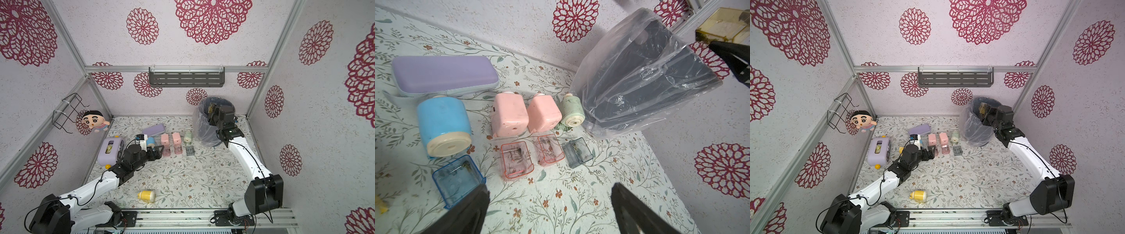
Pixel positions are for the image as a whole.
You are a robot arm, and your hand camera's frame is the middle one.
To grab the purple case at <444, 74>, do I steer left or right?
left

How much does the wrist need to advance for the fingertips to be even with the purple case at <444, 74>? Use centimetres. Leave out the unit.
18.3

